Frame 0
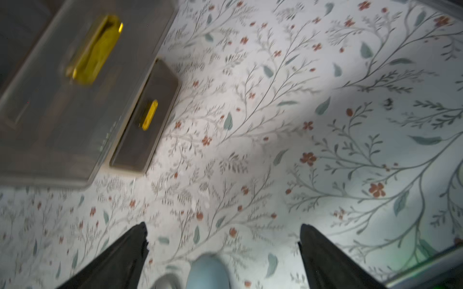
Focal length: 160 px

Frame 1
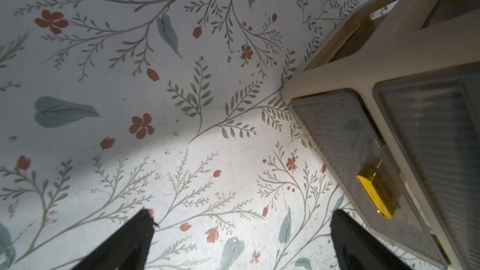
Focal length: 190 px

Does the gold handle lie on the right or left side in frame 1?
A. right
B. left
A
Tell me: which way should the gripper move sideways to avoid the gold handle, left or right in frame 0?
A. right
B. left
A
